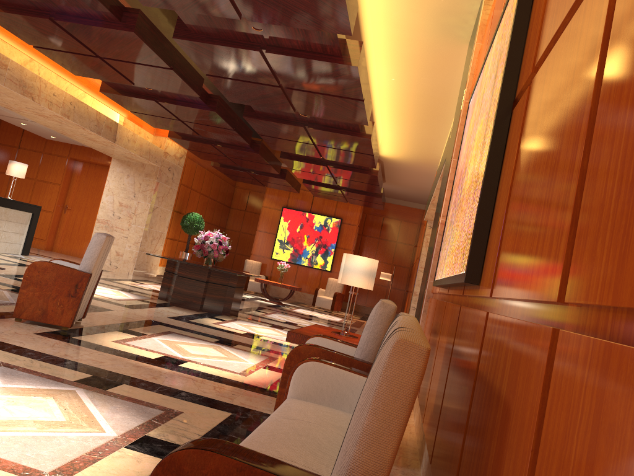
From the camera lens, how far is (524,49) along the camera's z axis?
7.25 feet

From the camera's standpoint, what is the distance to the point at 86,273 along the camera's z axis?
17.0ft

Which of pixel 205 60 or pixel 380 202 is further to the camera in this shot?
pixel 380 202

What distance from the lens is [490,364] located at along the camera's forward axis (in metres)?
1.60

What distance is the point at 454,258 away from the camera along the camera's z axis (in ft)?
9.33

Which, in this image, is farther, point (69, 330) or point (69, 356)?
point (69, 330)

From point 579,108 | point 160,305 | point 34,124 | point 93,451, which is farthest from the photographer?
point 34,124

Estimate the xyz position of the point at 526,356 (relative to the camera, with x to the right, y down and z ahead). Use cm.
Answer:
(46, 31, 121)

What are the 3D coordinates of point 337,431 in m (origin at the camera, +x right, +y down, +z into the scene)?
(0.09, 0.94, 2.39)

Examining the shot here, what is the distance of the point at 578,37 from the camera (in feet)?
4.36

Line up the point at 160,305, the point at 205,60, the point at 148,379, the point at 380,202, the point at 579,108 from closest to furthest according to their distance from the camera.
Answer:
1. the point at 579,108
2. the point at 148,379
3. the point at 205,60
4. the point at 160,305
5. the point at 380,202

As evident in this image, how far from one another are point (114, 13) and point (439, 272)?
4.84 meters

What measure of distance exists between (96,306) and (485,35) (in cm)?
561

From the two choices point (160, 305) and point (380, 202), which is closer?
point (160, 305)

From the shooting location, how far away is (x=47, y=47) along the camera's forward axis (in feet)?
25.1

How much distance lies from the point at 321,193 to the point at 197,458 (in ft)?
47.8

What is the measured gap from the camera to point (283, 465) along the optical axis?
132cm

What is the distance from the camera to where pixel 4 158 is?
1573 cm

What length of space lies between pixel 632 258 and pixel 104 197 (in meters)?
14.2

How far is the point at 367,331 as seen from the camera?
11.4 feet

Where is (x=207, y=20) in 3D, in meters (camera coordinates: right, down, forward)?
(-1.15, -2.06, 5.79)

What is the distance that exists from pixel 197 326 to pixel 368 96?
3822 millimetres

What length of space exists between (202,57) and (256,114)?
7.98 feet
